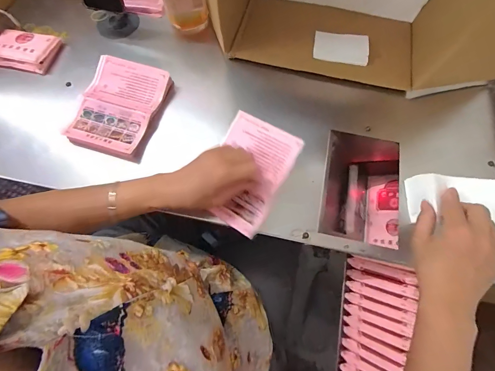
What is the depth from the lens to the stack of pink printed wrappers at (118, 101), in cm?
48.6
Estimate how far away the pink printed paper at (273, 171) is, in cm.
42.9
